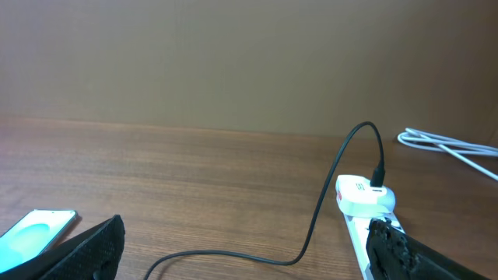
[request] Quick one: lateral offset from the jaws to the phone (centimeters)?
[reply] Left by 26.7 cm.
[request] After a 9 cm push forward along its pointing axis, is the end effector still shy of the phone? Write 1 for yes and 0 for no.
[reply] 1
